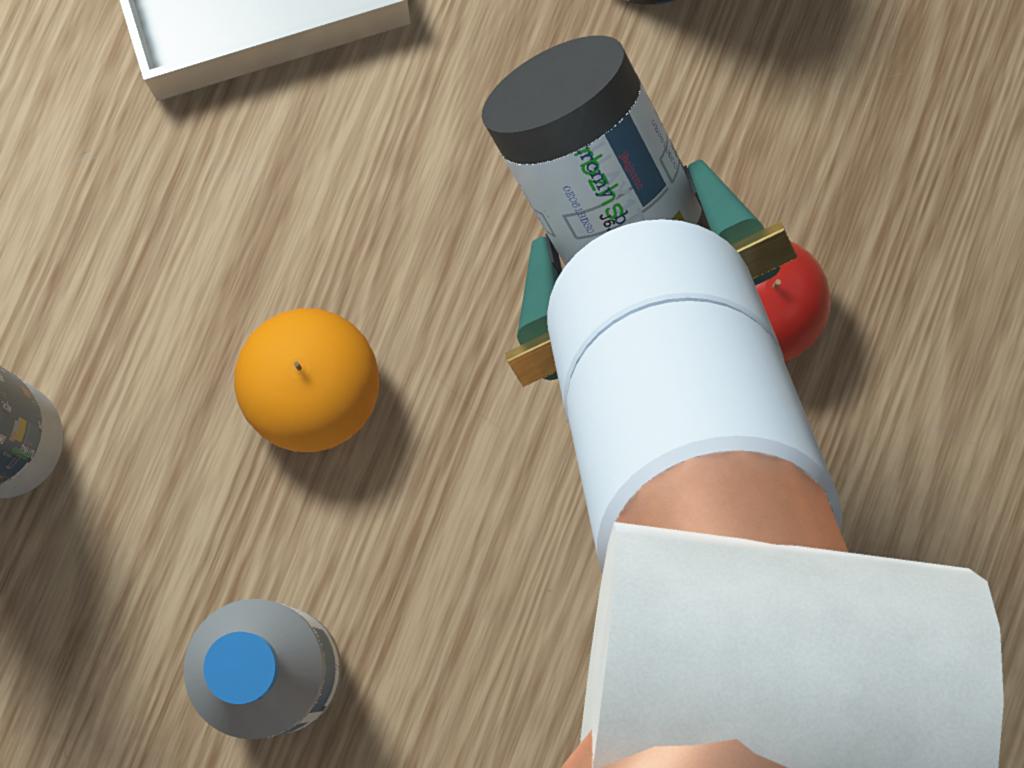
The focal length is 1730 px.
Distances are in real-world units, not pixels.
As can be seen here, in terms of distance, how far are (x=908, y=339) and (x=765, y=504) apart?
17.01 inches

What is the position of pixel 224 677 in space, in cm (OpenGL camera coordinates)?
(-12.0, -12.3, -72.1)

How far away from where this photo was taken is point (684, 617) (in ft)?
1.38

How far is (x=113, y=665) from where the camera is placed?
851 millimetres

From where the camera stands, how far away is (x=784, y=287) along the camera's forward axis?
82.5 cm

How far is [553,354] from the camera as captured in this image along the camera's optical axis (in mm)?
602

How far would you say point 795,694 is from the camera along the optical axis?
412 millimetres

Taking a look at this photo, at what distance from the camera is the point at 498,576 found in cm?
85.9

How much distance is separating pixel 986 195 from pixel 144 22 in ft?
1.47

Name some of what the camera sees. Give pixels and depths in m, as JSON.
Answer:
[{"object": "bottle", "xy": [261, 669], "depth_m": 0.722}]

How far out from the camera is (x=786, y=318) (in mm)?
825

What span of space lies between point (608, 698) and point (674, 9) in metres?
0.57

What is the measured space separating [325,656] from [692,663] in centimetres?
39.0

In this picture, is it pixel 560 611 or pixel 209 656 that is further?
pixel 560 611

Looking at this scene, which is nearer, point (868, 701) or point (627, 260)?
point (868, 701)

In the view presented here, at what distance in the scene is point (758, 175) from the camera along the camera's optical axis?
2.934ft

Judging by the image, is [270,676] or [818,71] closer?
[270,676]

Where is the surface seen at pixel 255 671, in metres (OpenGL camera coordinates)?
(-0.107, -0.120, -0.721)
